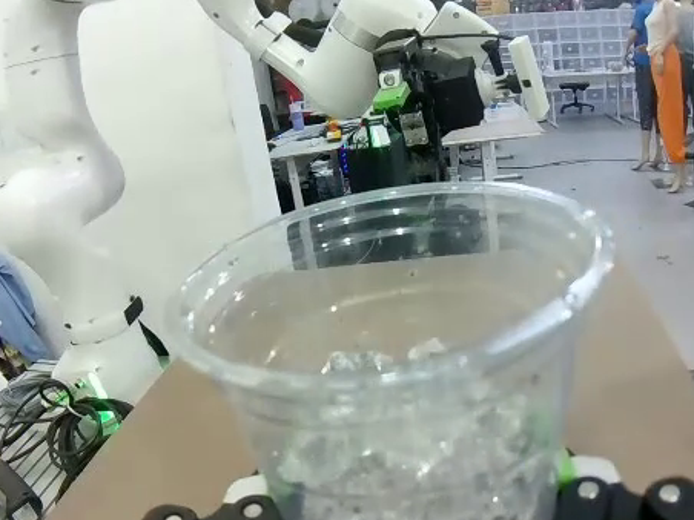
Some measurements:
Q1. Next, the distance between pixel 575,183 and pixel 614,11. (Unit: m) No need to be exact.
A1. 2.2

Q2. how far away is pixel 292,135 from the camera in this shot
(Unit: m) No need to be exact.
A2. 3.4

Q3. Report the depth value at pixel 588,68. (Unit: m) No need to be exact.
A3. 5.2

Q4. Depth comparison between pixel 68,401 and pixel 97,114: which is farther?
A4. pixel 97,114

Q5. Say which is more distant from the camera: pixel 186,68 or pixel 575,183.
A5. pixel 575,183

Q6. distance camera pixel 614,11
(Unit: m) No need to be exact.
A6. 4.9

